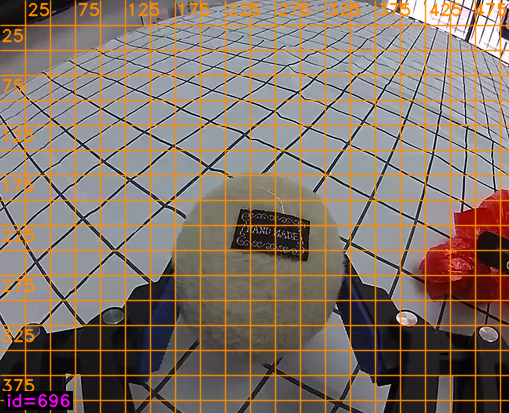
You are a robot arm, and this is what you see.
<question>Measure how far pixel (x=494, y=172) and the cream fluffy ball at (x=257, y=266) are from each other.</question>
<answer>0.302 metres.</answer>
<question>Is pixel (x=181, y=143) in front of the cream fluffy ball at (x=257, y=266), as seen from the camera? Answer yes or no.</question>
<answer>No.</answer>
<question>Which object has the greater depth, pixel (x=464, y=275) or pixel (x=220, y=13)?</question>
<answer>Pixel (x=220, y=13).</answer>
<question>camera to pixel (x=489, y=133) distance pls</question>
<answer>0.292 metres.</answer>
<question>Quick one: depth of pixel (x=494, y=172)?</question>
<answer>0.241 metres.</answer>
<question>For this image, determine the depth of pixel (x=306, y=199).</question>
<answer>0.107 metres.</answer>
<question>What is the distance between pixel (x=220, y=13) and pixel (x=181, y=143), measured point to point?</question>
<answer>0.440 metres.</answer>
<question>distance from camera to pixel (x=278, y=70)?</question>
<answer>0.334 metres.</answer>
